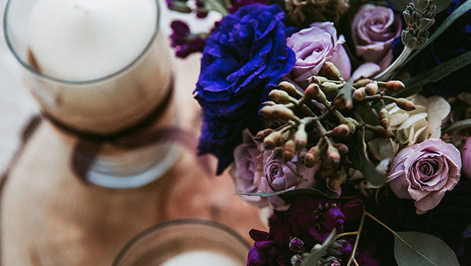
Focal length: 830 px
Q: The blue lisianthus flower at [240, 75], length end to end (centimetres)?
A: 6.5
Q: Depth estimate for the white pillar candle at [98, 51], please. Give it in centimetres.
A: 39.2
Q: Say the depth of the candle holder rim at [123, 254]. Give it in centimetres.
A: 37.8
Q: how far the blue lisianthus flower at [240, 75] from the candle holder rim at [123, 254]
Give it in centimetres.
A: 12.1
